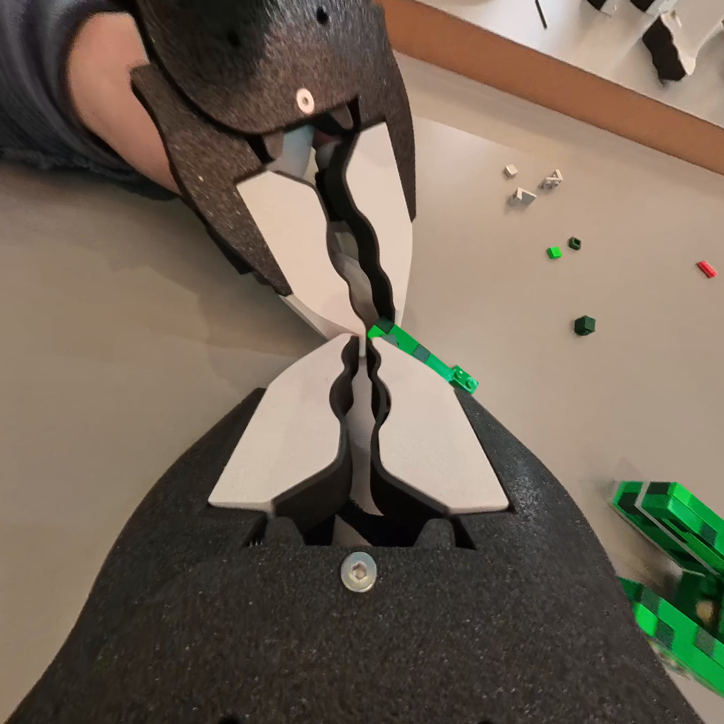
From the camera, how far is pixel <61, 548>? I need it in cm. Round it.
approximately 12 cm
which one closer to camera, pixel <283, 580> or pixel <338, 540>?
pixel <283, 580>
Quick one: depth of pixel <39, 236>? I need it in cm. Round it.
approximately 15 cm
Find the distance between pixel <45, 369> and the camera. I need it in cm. Round it.
approximately 13 cm
How far off is pixel <39, 236> from pixel <61, 548>? I need it in cm. Round it.
approximately 14 cm
